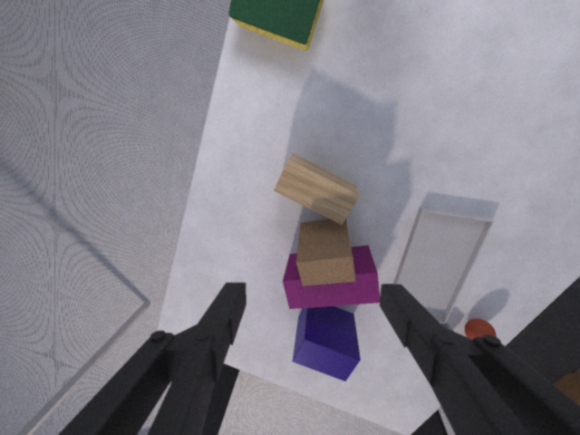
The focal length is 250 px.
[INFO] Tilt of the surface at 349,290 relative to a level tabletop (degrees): 0
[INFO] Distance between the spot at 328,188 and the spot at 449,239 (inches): 8.6
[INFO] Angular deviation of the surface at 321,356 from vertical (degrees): 90
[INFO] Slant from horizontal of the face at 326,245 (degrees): 79
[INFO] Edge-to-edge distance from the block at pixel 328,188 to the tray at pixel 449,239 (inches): 4.0
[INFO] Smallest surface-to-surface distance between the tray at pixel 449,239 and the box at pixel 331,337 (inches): 2.2
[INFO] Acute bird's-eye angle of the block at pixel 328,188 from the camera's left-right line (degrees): 26
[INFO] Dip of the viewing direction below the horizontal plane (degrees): 67
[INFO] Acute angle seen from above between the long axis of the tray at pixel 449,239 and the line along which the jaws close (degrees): 83
